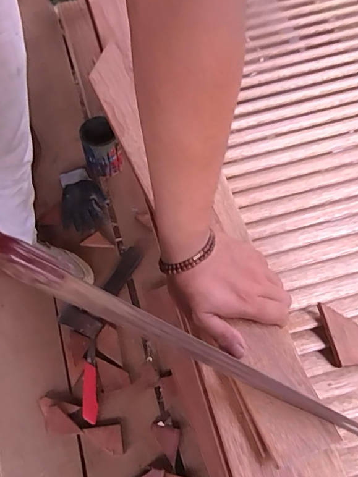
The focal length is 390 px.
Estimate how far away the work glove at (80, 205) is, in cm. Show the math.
Opposite edges: (83, 168), (83, 235)
Real size ~ 19.6 cm
Apparent size = 235 - 168 = 67 px
Distance = focal length * real size / apparent size = 390 * 19.6 / 67 = 114.1 cm
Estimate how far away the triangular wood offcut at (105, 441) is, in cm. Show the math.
Opposite edges: (82, 434), (122, 434)
Real size ~ 8.9 cm
Apparent size = 122 - 82 = 40 px
Distance = focal length * real size / apparent size = 390 * 8.9 / 40 = 86.8 cm
